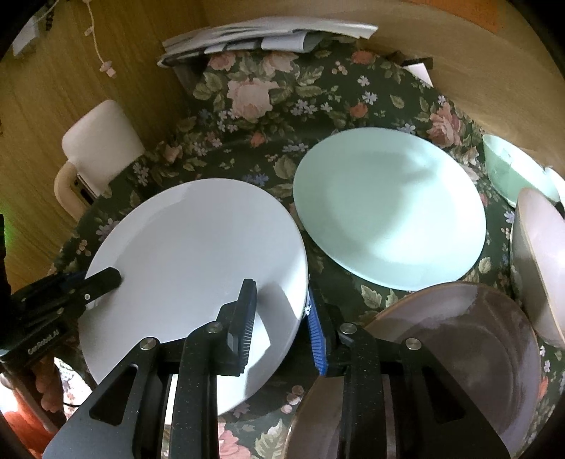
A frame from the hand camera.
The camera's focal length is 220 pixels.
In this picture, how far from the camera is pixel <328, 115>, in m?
0.212 m
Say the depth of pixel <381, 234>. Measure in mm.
158 mm
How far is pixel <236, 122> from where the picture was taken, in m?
0.235 m
